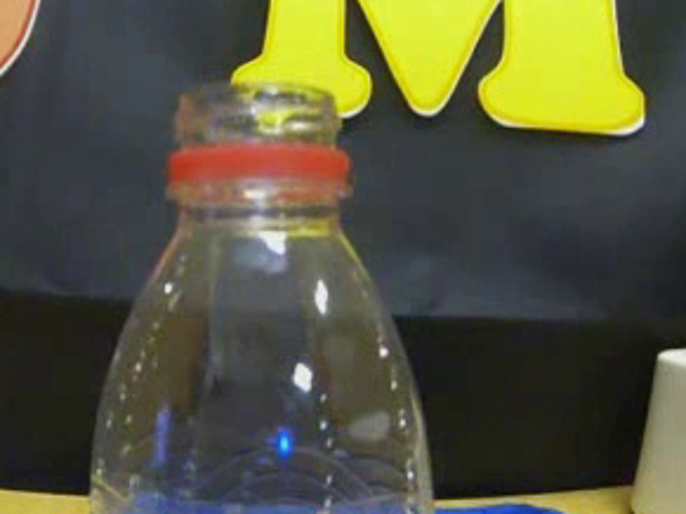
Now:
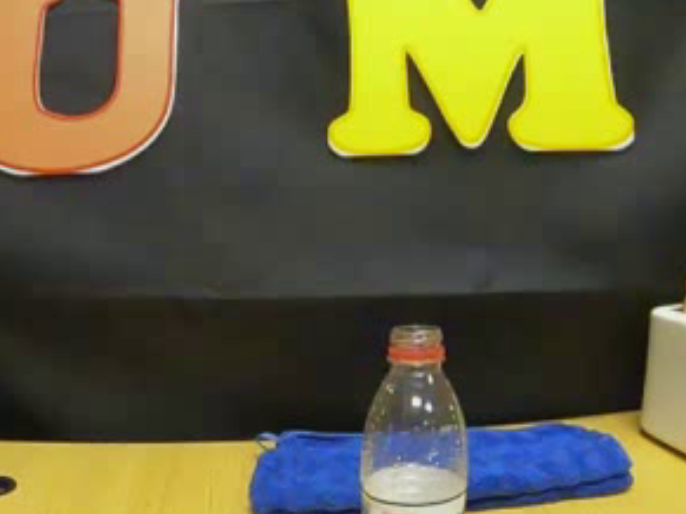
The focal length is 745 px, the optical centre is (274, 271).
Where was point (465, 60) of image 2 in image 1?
[425, 1]
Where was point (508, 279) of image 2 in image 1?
[463, 298]
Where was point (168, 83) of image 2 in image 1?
[30, 8]
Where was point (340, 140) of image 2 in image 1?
[247, 91]
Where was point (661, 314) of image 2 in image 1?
[671, 359]
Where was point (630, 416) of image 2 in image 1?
[617, 496]
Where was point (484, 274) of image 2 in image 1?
[431, 289]
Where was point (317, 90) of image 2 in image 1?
[223, 27]
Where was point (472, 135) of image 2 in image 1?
[429, 99]
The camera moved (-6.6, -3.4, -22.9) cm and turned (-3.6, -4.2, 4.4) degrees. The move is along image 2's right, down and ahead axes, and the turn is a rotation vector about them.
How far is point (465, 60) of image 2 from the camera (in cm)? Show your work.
In image 1: (425, 1)
Lens distortion: too large to triangulate
Depth by eye ≈ 76.5 cm
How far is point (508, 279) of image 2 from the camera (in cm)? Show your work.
In image 1: (463, 298)
Lens distortion: too large to triangulate
Depth by eye ≈ 77.8 cm
